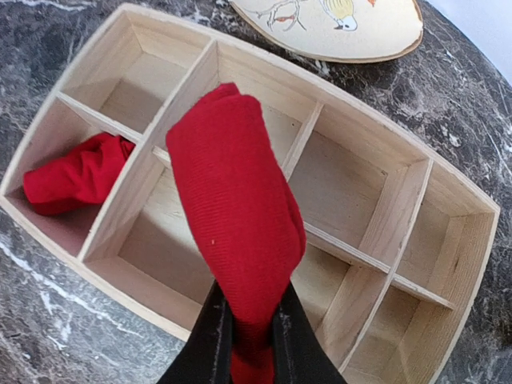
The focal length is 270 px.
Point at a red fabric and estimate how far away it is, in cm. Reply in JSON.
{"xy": [241, 208], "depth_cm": 6.3}
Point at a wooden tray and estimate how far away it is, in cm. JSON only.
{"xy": [401, 228], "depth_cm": 14.2}
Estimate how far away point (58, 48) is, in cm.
19.6
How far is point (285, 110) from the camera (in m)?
0.189
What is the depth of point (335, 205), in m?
0.188
